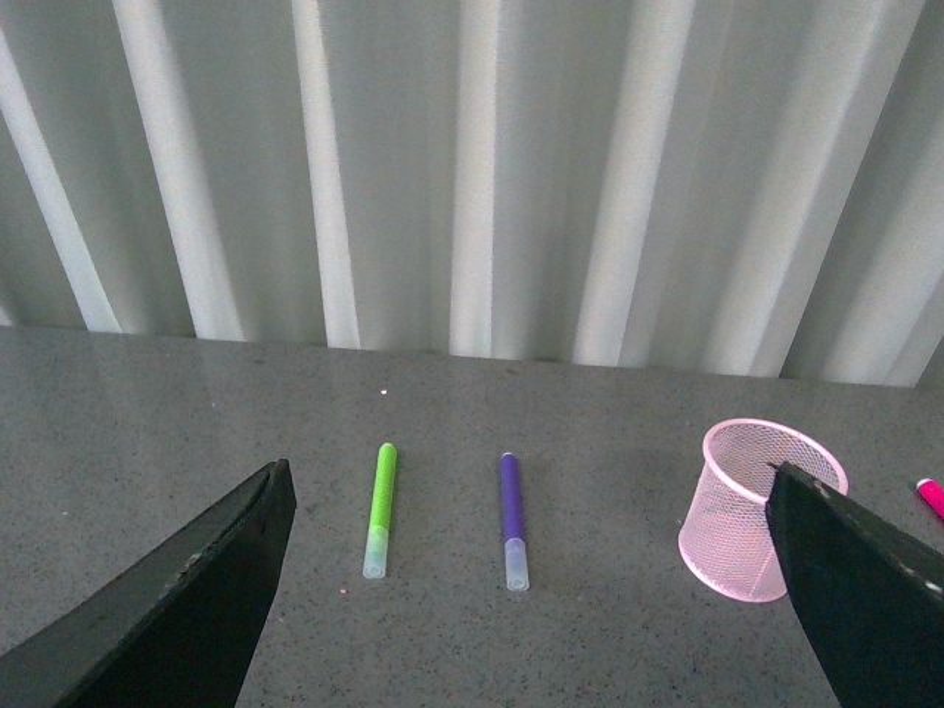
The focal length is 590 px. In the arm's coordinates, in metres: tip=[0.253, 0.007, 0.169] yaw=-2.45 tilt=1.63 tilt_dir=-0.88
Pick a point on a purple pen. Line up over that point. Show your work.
Purple pen: at (512, 519)
Where the gripper would land: below the image
Offset right in the image ≈ 0.030 m
Offset up in the image ≈ 0.270 m
Image right, in the arm's axes = (cos(yaw), sin(yaw)) = (cos(-2.45), sin(-2.45)) = (-0.770, -0.638)
Image up, in the arm's axes = (-sin(yaw), cos(yaw)) = (0.638, -0.770)
Move = offset right × image right + offset up × image up = 0.030 × (-0.770, -0.638) + 0.270 × (0.638, -0.770) = (0.149, -0.227) m
New position = tip + move = (0.253, 0.007) + (0.149, -0.227) = (0.402, -0.220) m
Length of the move = √(0.149² + (-0.227)²) = 0.272 m
Lined up before moving (within 0.02 m)? 0.272 ≥ 0.02, so no
